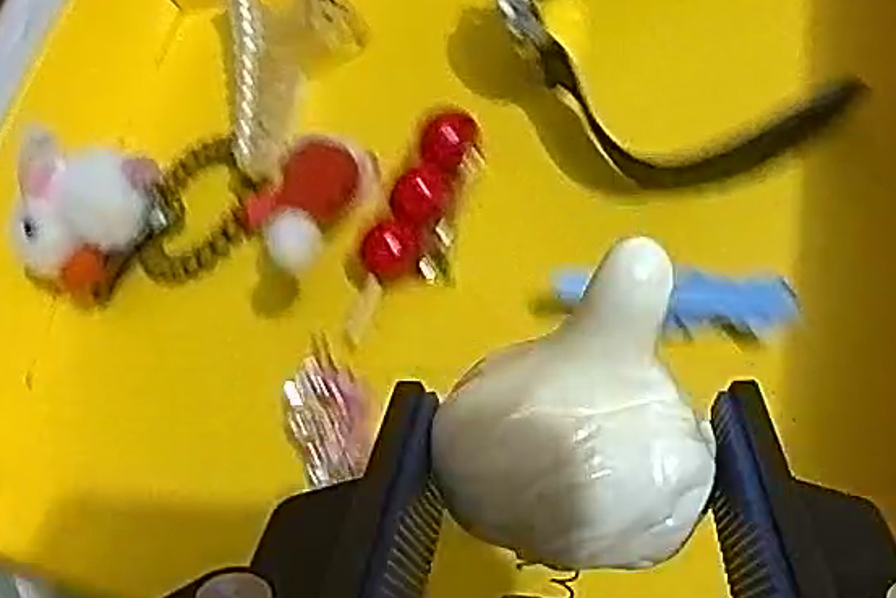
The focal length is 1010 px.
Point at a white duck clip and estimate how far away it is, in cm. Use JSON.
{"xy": [588, 467], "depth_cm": 10.2}
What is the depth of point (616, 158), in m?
0.266
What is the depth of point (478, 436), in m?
0.108
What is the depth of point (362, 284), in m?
0.288
